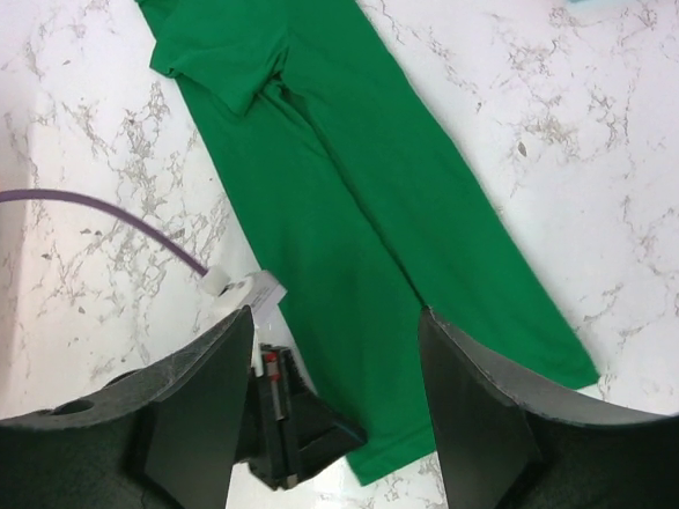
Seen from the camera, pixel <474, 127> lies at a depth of 40 cm.
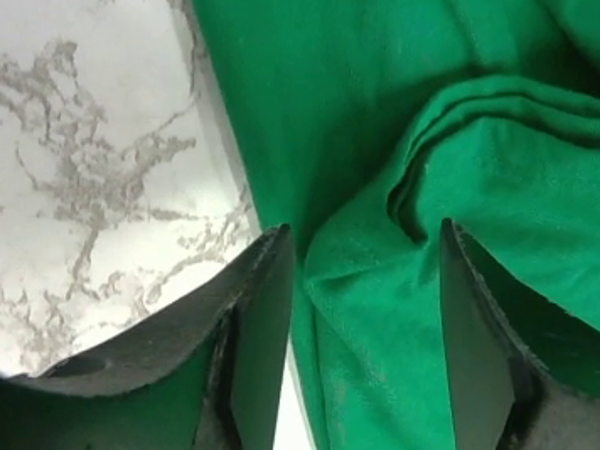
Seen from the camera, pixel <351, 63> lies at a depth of 16 cm.
